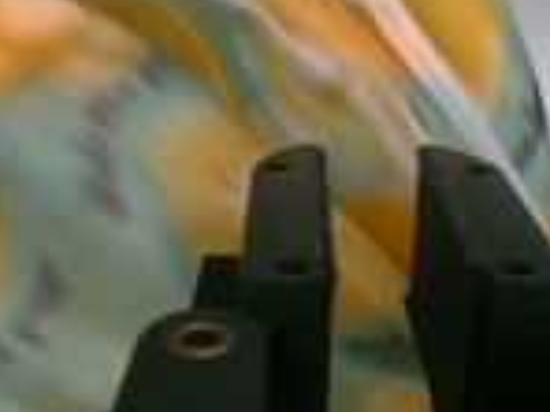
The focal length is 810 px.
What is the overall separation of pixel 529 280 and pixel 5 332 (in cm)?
7.7

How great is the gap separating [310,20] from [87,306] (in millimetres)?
53

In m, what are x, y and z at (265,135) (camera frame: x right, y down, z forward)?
(-0.001, -0.011, 0.123)

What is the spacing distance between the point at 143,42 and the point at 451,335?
6.9 cm

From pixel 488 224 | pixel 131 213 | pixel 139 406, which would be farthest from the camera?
pixel 131 213

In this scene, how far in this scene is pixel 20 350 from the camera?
0.12 meters

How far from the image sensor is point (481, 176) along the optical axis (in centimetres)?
9.5

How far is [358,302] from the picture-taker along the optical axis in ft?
0.36

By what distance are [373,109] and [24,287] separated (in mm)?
57

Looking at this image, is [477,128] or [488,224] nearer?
[488,224]

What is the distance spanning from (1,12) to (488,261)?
0.252 feet

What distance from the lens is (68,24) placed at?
11.7cm

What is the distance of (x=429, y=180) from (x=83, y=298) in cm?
5.4

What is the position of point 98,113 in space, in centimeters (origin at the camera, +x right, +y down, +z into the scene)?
(-2.5, -1.3, 11.3)

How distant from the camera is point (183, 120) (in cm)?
11.7

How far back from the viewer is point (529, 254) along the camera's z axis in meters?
0.08

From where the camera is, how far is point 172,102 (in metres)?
0.12

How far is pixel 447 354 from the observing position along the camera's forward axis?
0.279ft

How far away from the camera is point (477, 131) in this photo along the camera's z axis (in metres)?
0.12

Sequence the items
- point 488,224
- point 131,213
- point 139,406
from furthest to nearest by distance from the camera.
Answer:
point 131,213 > point 488,224 > point 139,406

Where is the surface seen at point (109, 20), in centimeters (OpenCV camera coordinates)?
(-2.6, -3.0, 12.9)

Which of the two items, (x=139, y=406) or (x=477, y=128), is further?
(x=477, y=128)

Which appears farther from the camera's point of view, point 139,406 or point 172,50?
point 172,50
